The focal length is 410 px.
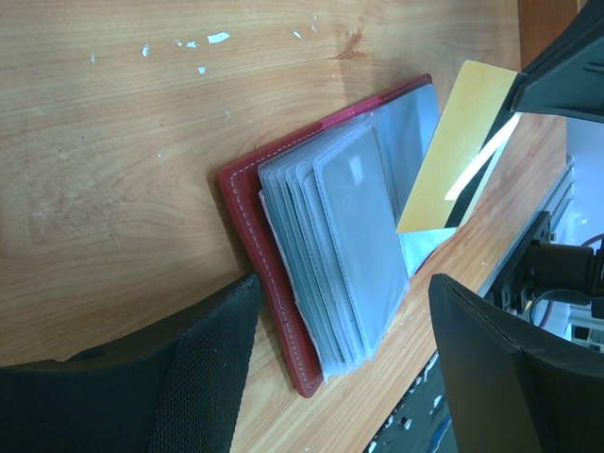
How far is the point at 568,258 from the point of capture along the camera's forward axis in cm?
39.0

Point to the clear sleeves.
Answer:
[342,226]

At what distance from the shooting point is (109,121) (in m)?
0.115

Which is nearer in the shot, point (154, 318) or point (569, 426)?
point (569, 426)

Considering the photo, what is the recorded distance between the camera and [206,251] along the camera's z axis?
139 mm

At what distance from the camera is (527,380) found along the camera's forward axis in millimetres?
67

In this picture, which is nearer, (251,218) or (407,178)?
(251,218)

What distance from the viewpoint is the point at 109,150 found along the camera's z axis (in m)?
0.115

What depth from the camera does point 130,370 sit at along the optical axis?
6.8 centimetres

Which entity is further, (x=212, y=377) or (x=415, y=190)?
(x=415, y=190)

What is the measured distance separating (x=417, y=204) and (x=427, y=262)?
7.7 centimetres

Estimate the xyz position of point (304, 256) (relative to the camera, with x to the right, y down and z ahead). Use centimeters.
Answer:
(0.1, 1.1, 14.9)

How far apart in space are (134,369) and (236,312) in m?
0.060

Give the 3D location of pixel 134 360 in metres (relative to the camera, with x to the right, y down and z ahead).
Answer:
(-0.029, 0.024, 0.074)

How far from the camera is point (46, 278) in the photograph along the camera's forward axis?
0.107 m

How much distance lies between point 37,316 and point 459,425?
112 mm

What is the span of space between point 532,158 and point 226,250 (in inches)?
16.38

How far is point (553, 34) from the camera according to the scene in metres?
0.349
